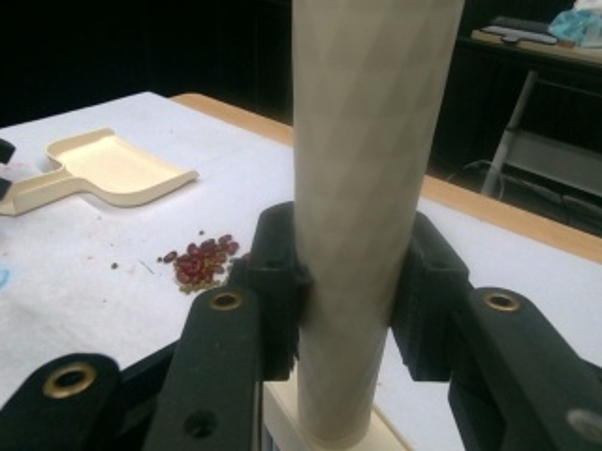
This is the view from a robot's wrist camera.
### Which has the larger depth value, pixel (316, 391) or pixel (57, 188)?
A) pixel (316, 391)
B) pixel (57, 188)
B

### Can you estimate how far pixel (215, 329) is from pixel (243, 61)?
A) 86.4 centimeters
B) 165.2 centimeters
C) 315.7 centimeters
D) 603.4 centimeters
B

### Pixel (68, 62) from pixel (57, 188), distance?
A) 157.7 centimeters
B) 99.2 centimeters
B

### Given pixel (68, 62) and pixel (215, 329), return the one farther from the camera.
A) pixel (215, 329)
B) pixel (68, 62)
B

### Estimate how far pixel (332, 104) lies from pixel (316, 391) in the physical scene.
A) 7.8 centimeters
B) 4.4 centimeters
A

